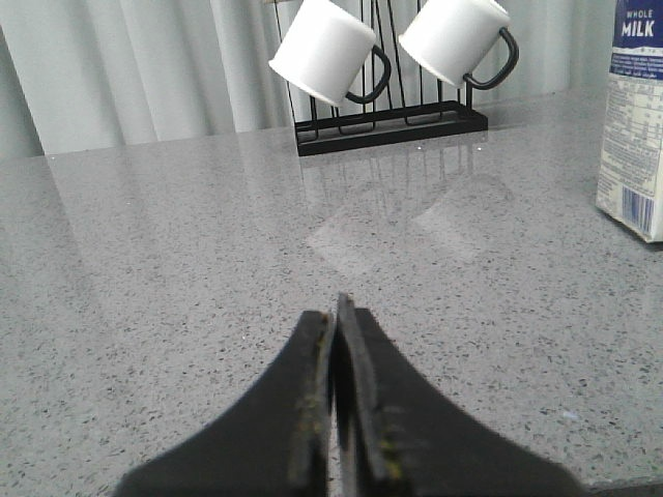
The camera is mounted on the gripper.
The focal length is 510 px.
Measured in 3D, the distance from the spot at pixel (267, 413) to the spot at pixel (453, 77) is 54 centimeters.
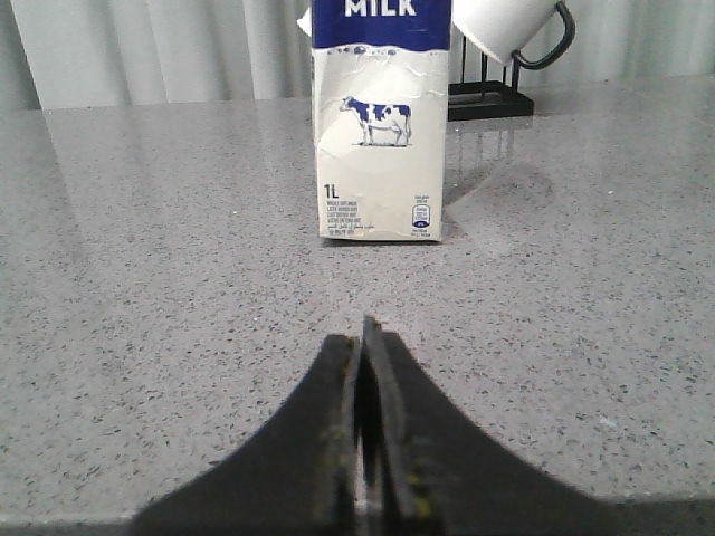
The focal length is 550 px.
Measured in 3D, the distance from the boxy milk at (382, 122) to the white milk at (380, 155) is 2 centimeters.
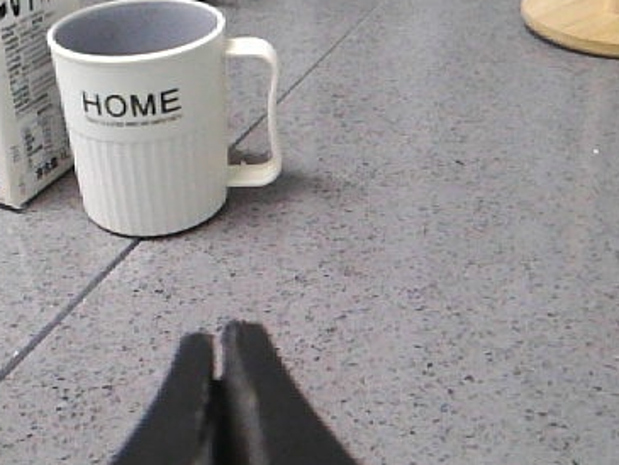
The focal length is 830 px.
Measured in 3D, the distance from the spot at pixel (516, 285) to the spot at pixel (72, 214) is 22 centimeters.
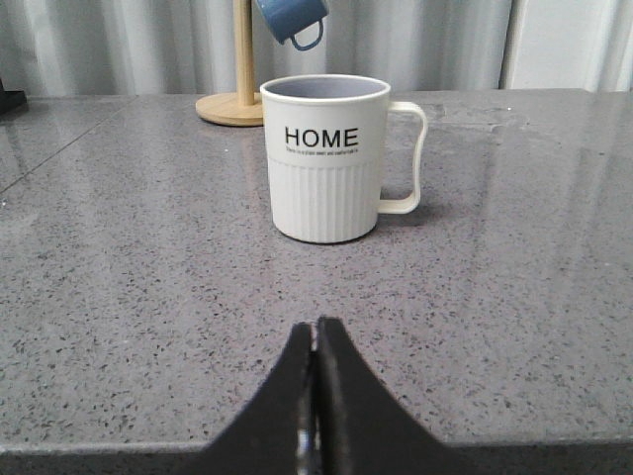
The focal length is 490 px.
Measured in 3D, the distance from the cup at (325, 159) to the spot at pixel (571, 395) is 17 centimeters.
